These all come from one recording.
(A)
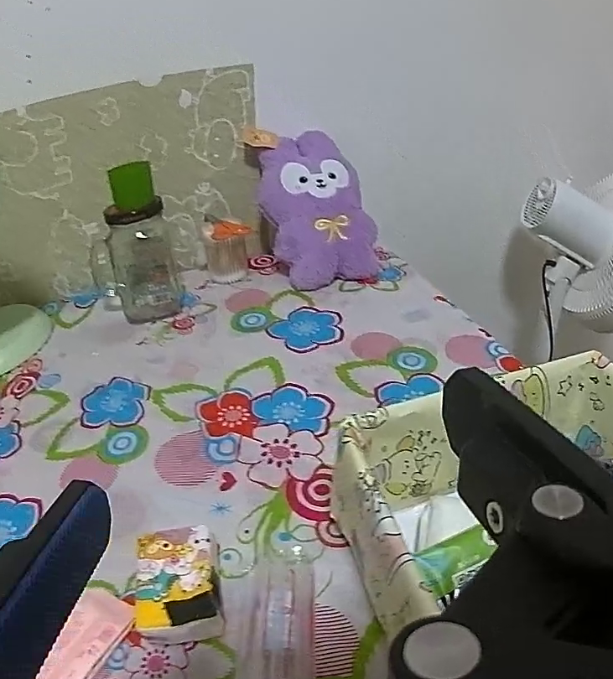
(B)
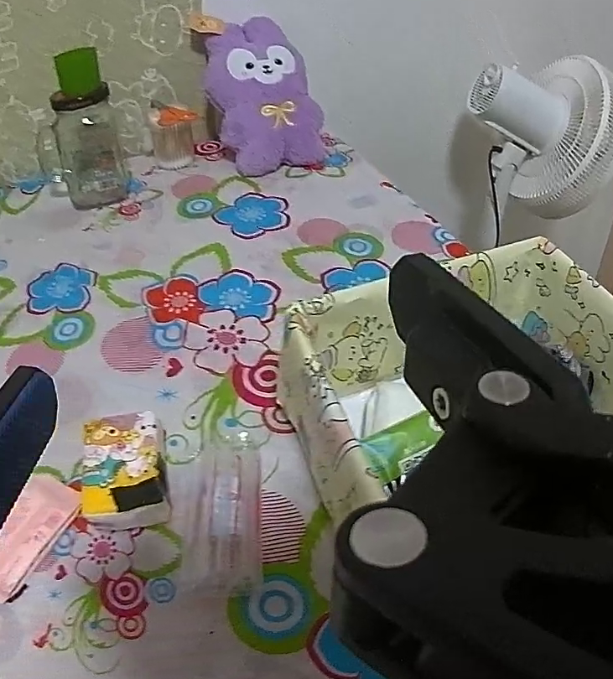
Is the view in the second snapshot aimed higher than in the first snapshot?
No
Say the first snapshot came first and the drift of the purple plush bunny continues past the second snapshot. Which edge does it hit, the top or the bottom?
The top
